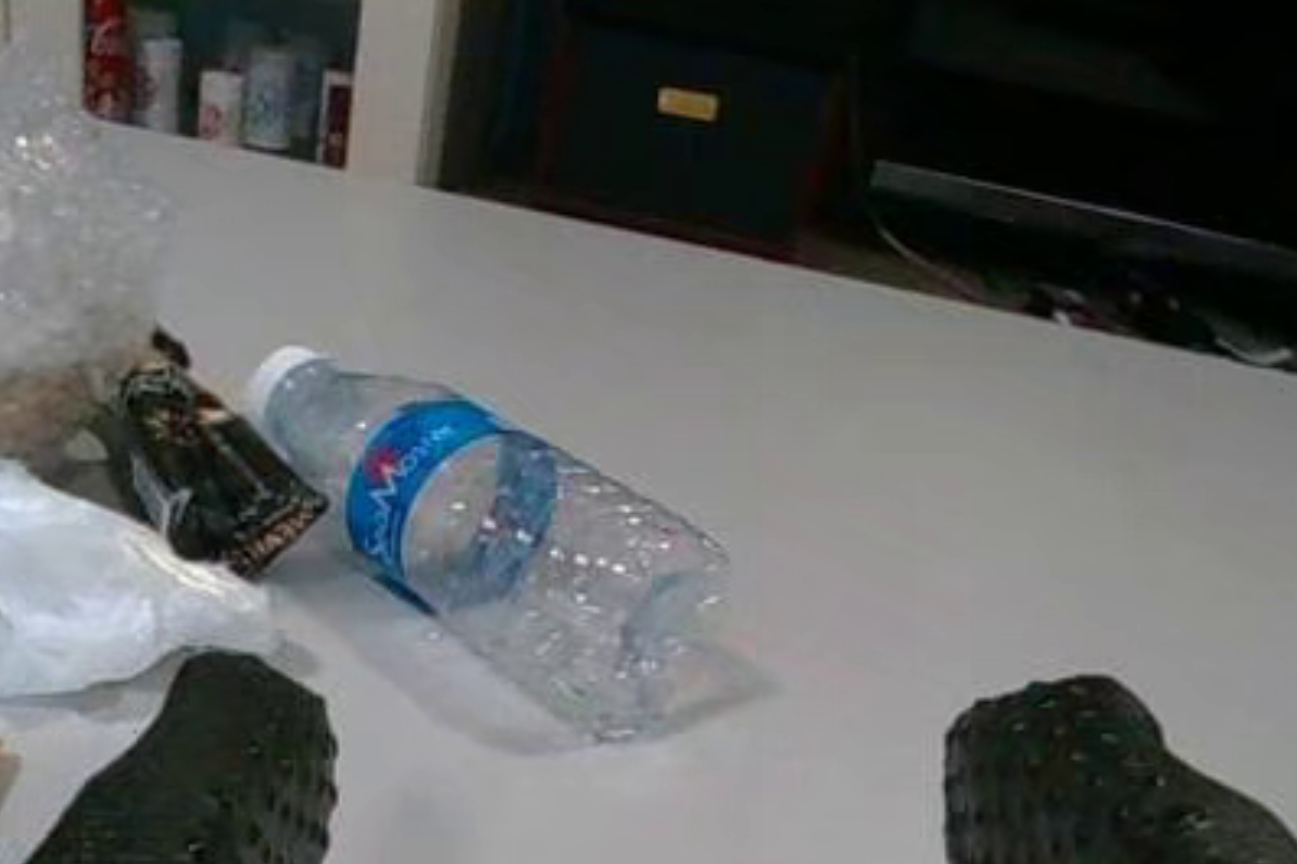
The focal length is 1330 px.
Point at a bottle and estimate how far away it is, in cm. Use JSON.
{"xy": [493, 529], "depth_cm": 31.1}
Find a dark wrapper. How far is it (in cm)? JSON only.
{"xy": [203, 461], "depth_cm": 33.2}
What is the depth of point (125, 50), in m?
1.164
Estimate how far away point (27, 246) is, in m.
0.268
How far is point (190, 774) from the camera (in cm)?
8.0
